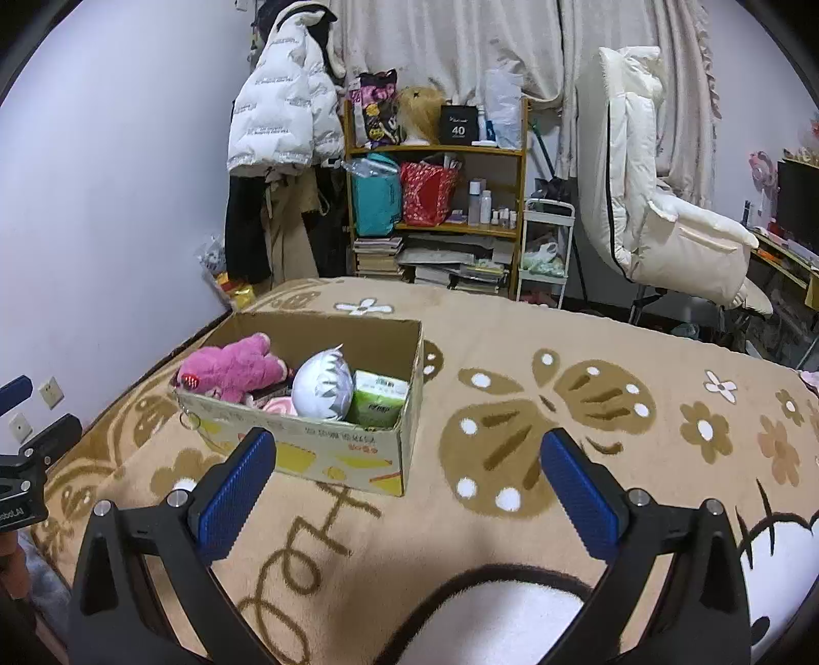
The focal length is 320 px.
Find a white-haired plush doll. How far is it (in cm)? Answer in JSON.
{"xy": [325, 386], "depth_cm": 22.6}
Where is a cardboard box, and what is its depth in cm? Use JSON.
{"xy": [313, 450], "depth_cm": 25.2}
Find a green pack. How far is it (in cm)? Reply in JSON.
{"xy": [379, 399], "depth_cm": 27.3}
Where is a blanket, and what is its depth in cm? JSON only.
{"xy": [563, 409], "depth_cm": 36.3}
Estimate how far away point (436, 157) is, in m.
1.063
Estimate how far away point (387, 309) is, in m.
0.577
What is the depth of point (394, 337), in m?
0.344
